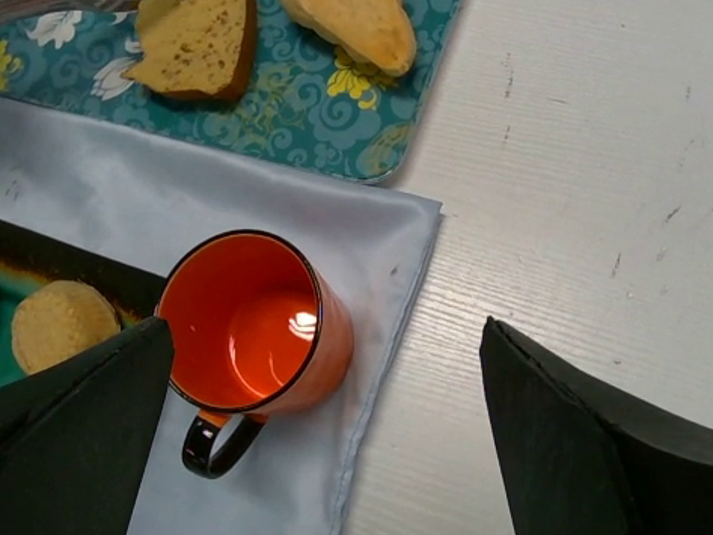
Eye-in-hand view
> Is the gap between the camera and the spot at pixel 578,238 smaller than 70 centimetres?
yes
> Could you work out the distance between the spot at pixel 180,157 and the spot at pixel 522,440 in cm?
They're about 33.8 centimetres apart.
> whats closer to the camera the spot at pixel 688,290 or the spot at pixel 241,211
Should be the spot at pixel 688,290.
